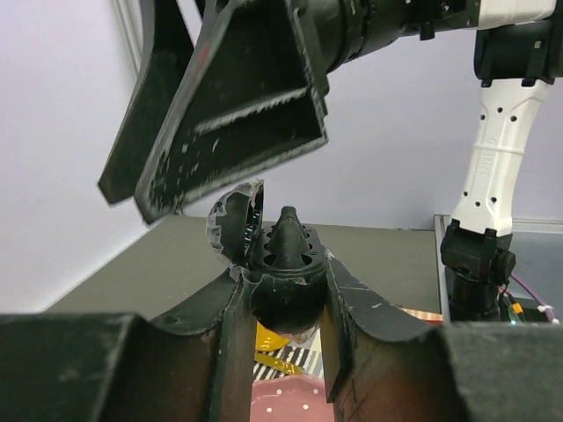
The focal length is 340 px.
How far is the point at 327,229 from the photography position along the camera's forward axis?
0.824 metres

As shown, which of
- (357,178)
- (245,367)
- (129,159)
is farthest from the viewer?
(357,178)

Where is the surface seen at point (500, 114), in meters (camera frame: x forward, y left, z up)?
(0.413, -0.260, 0.118)

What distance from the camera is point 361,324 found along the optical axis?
0.232ft

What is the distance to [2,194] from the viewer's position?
24.07 inches

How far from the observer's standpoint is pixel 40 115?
668 millimetres

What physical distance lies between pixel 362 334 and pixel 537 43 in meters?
0.461

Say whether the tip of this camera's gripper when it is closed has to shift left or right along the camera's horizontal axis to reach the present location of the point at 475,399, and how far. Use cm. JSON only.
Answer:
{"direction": "right", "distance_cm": 1.6}

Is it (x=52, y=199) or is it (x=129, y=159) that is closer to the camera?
(x=129, y=159)

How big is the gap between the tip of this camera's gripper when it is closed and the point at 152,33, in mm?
128

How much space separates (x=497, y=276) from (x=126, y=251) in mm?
770

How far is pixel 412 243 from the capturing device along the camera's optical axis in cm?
72.8

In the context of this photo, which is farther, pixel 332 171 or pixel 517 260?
pixel 332 171

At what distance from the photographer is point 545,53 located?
37.7cm

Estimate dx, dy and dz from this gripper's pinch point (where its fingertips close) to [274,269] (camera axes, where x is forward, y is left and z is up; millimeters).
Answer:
(-49, 4, 2)

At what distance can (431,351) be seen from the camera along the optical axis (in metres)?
0.036

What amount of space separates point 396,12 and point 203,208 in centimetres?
87.9

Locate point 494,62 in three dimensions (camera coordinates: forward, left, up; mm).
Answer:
(408, -251, 179)

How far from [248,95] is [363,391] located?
11.4 centimetres

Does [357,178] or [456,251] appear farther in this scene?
[357,178]

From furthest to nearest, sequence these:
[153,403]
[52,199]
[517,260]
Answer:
[52,199]
[517,260]
[153,403]

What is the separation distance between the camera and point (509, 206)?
1.454 ft

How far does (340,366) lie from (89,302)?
2.372ft

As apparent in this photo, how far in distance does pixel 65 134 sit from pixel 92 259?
286 mm

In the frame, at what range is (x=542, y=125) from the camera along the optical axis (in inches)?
26.18

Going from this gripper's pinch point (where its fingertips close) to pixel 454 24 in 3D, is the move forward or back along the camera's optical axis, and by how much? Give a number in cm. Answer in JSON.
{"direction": "forward", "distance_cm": 8.5}

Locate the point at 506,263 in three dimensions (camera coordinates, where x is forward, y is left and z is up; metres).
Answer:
(0.449, -0.290, -0.068)
